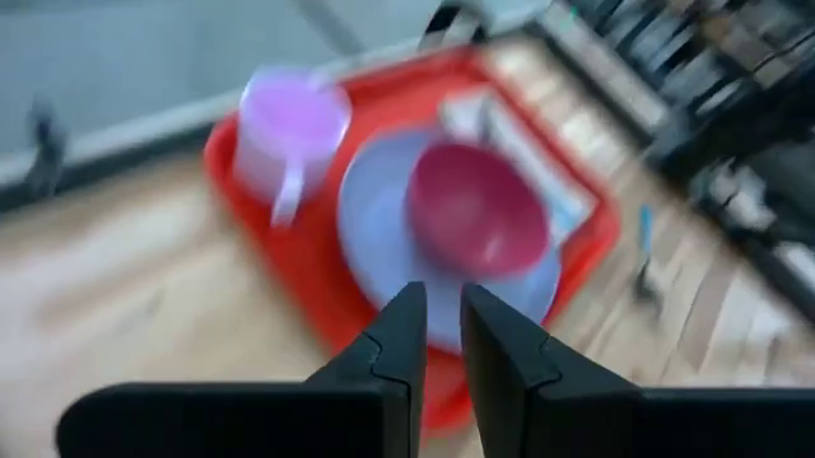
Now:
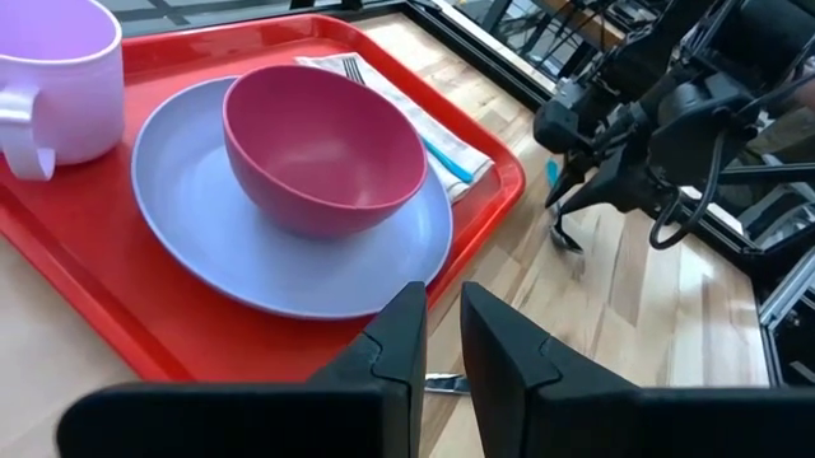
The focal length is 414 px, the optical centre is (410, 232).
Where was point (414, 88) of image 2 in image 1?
[533, 128]
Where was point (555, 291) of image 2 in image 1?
[632, 336]
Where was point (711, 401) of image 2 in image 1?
on the gripper
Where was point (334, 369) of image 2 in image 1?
on the gripper
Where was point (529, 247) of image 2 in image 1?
[613, 290]
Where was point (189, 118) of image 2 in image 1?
[371, 168]
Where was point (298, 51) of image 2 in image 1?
[439, 88]
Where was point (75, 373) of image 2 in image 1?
[312, 361]
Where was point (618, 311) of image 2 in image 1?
[685, 356]
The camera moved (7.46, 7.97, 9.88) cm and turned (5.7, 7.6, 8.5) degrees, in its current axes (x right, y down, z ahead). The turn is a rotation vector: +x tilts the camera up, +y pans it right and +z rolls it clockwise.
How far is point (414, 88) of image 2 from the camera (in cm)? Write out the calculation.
Same point in image 1: (533, 128)
Lens distortion: small
Without the rotation = (533, 128) rotated by (-5.7, -7.6, -8.5) degrees = (461, 161)
Parallax in y = 161 - 88 = 73 px
Pixels from centre = 161 - 232 = -71 px
Depth = (focal length · move down - pixels from centre · move ahead) / parallax = (414 · 7.97 - (-71) · 9.88) / 73 = (3299.58 - (-701.48)) / 73 = 4001.06 / 73 = 54.8 cm
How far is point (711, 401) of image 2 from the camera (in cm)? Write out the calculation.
Same point in image 1: it moves with the camera, so can't triangulate
Estimated depth ≈ 3.4 cm
